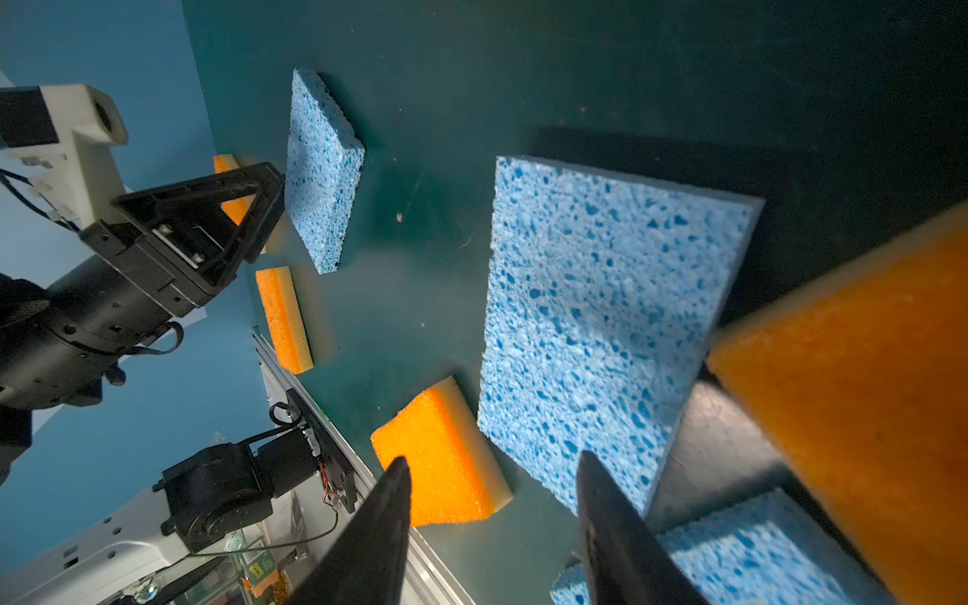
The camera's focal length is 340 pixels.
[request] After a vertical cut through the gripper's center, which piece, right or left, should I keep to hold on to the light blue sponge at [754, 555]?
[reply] Right
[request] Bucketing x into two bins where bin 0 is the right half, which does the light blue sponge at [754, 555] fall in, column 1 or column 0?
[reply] Column 0
